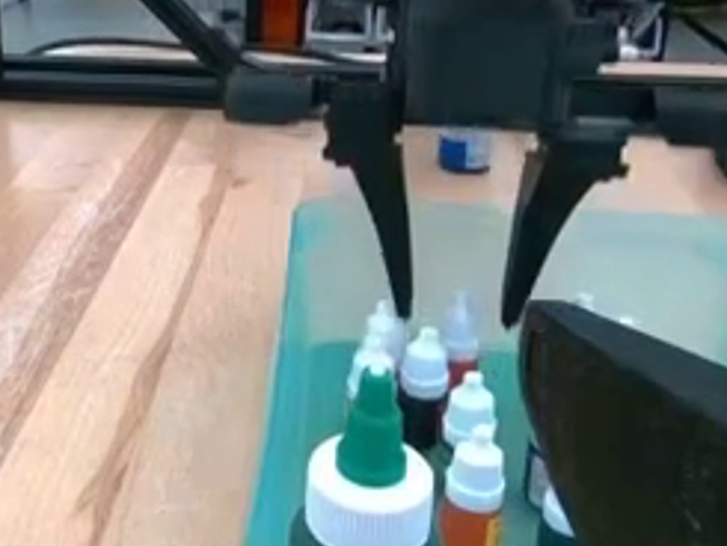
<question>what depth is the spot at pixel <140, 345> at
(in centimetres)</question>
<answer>Approximately 43.5 centimetres.</answer>
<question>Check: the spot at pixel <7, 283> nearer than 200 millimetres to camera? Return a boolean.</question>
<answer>False</answer>
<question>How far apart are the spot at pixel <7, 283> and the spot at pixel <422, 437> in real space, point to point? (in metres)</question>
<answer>Approximately 0.230 metres.</answer>
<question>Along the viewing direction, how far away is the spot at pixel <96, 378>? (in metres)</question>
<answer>Approximately 0.408 metres.</answer>
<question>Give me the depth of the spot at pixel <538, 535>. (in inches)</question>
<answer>Approximately 13.3 inches.</answer>
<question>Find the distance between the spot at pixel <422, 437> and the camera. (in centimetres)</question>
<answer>Approximately 37.9 centimetres.</answer>
